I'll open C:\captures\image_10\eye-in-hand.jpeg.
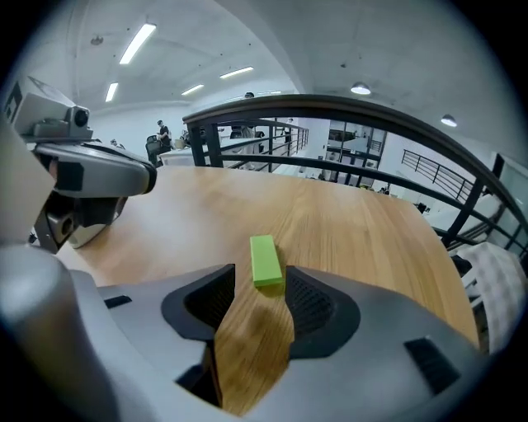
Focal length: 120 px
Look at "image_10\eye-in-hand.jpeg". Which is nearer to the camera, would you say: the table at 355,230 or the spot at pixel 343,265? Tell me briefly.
The spot at pixel 343,265 is closer.

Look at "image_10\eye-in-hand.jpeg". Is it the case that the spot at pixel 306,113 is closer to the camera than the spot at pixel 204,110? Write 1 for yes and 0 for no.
1

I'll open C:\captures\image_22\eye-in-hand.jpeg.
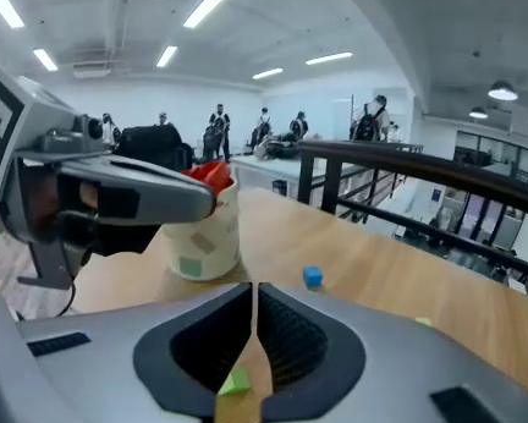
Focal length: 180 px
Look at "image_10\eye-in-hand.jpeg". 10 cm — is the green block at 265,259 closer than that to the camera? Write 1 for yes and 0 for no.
0

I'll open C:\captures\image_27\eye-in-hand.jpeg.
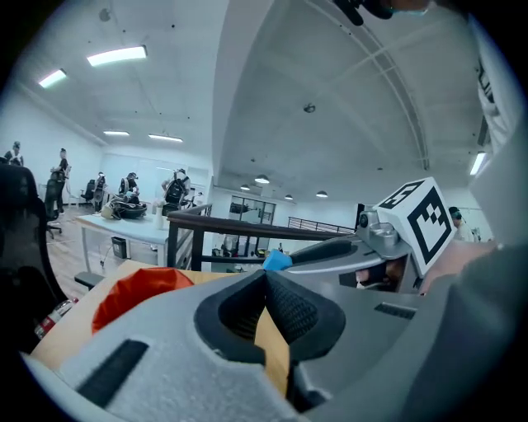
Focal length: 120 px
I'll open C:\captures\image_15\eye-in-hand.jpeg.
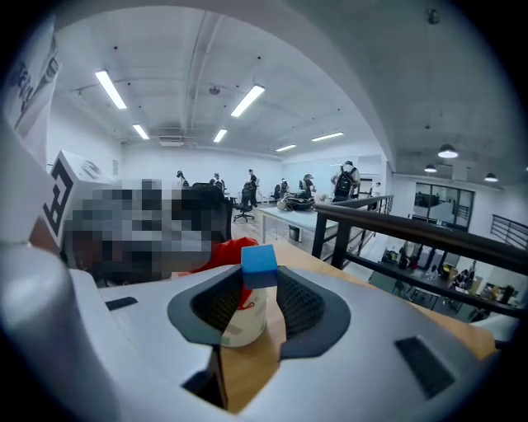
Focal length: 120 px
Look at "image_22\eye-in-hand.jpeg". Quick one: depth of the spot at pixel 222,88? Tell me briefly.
It's about 513.0 cm away.

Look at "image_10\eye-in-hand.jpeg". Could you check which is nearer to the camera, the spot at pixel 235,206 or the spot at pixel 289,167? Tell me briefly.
The spot at pixel 235,206 is closer.

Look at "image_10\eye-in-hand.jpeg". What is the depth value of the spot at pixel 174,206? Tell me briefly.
Its depth is about 25.3 cm.

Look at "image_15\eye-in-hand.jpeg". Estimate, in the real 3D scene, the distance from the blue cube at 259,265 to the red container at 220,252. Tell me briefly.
Around 25.8 cm, point to point.

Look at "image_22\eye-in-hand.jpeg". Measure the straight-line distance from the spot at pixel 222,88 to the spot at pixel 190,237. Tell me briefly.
I get 637.2 cm.

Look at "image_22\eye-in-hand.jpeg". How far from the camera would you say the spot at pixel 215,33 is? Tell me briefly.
About 322.4 cm from the camera.

